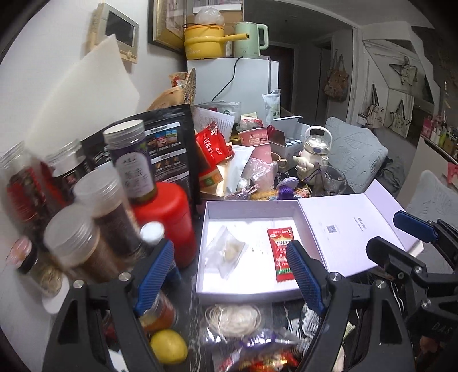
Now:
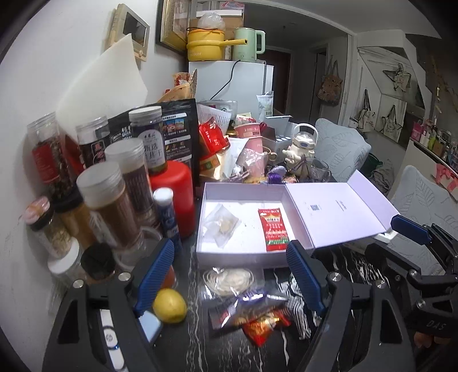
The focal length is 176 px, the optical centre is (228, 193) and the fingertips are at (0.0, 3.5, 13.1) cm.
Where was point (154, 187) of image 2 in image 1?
[141, 221]
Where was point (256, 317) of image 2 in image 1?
[262, 359]
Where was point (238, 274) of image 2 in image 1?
[244, 314]
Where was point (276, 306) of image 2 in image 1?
[285, 348]
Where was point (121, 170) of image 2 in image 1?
[94, 215]
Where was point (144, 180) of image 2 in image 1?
[125, 220]
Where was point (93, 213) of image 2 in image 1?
[70, 270]
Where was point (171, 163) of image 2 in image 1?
[163, 185]
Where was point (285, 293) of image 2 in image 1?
[295, 334]
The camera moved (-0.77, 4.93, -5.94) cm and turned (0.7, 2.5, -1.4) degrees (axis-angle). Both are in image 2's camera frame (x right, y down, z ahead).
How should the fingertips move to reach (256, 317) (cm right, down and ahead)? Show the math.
Match in image 1: (262, 359)
Lens distortion: too large to triangulate
Depth by eye ≈ 22.2 cm
Right of the camera ≈ 4.4 cm
Down from the camera ≈ 19.2 cm
From the fingertips = (right, down, depth) - fingertips = (4.4, 19.2, 22.2) - (0.0, 3.5, 13.1) = (4.4, 15.7, 9.1) cm
If I closed now, would that point be between the fingertips? no
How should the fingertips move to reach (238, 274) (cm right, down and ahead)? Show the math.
Match in image 1: (244, 314)
Lens distortion: too large to triangulate
Depth by eye ≈ 28.5 cm
Right of the camera ≈ 1.8 cm
Down from the camera ≈ 14.2 cm
From the fingertips = (right, down, depth) - fingertips = (1.8, 14.2, 28.5) - (0.0, 3.5, 13.1) = (1.8, 10.7, 15.4) cm
If I closed now, would that point be between the fingertips? no
